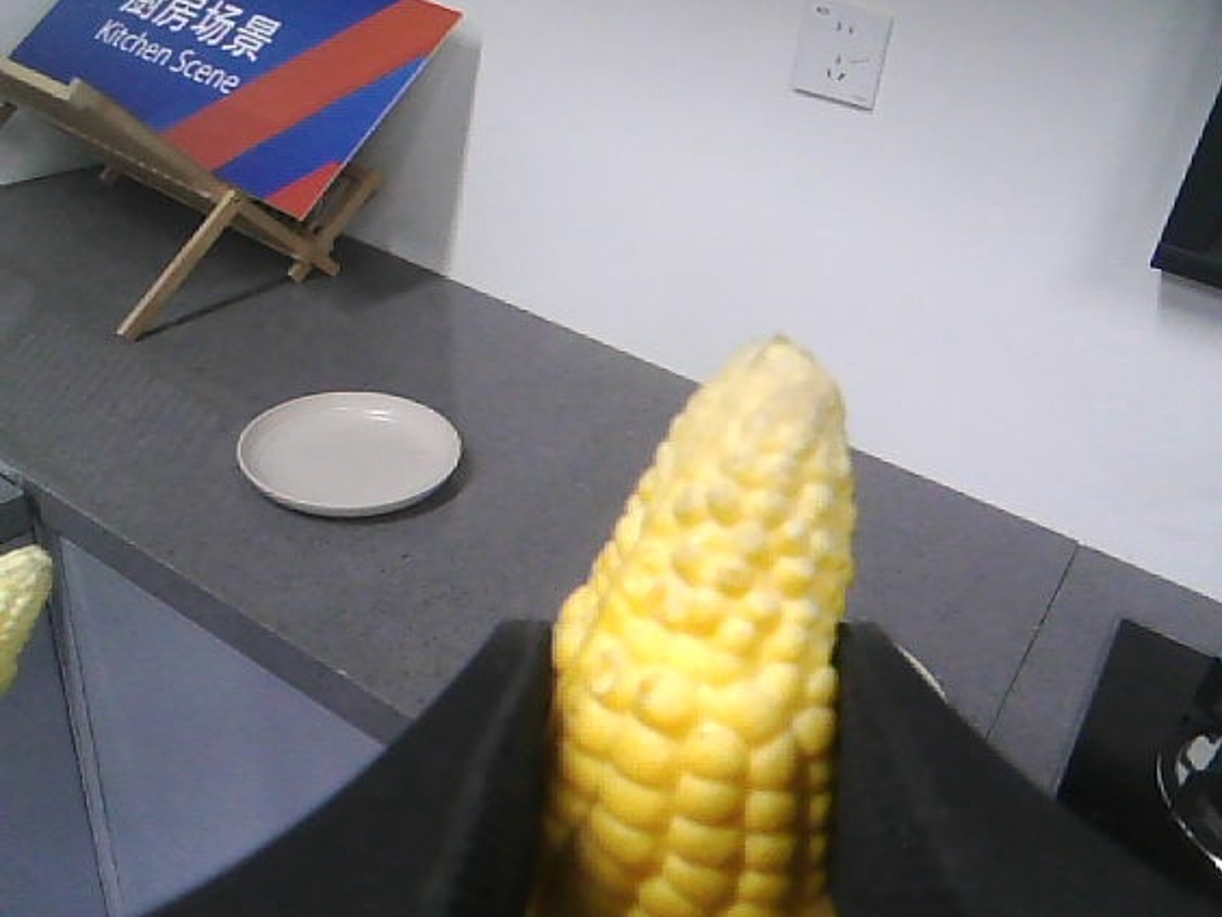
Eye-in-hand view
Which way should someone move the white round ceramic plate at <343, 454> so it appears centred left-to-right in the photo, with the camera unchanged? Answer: right
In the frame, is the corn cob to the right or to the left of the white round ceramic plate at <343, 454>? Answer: right
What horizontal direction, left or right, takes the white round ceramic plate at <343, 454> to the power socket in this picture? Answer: right
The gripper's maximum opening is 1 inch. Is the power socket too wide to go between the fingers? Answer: Yep.
